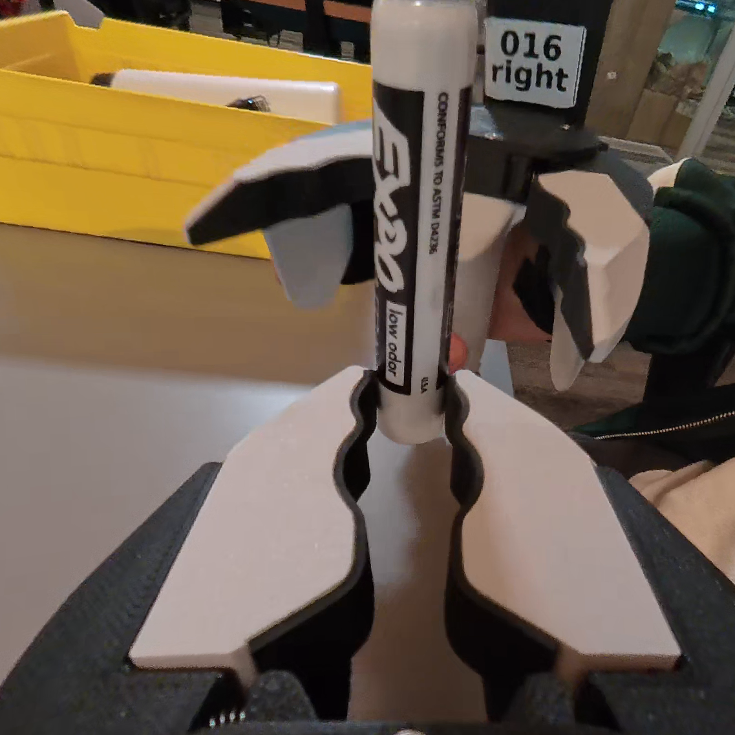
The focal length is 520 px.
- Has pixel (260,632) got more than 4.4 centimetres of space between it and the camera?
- yes
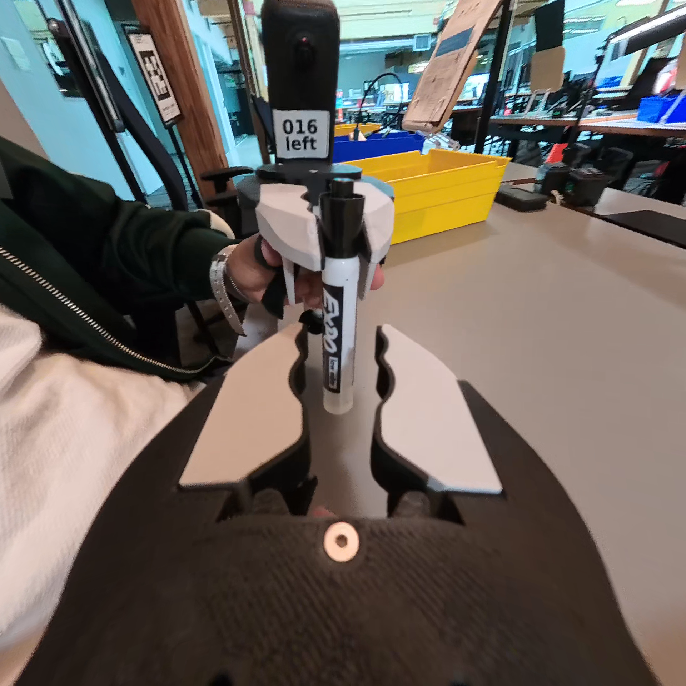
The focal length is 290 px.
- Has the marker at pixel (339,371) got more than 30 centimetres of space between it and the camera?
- no
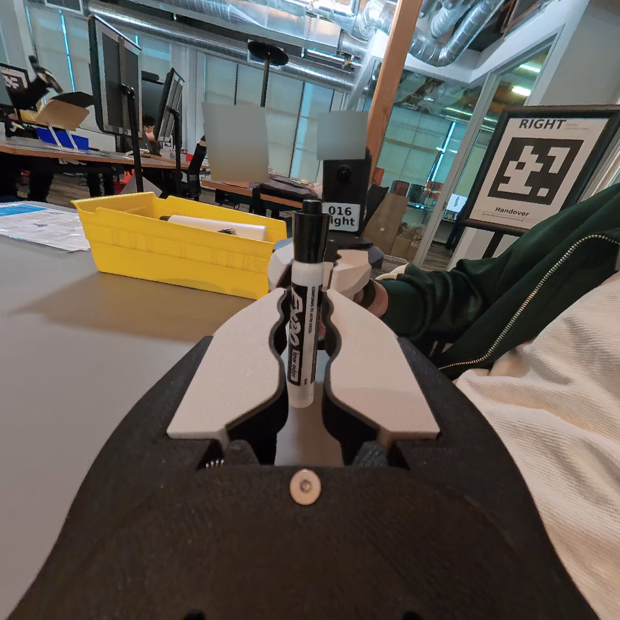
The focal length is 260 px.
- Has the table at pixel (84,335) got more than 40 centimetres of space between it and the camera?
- no
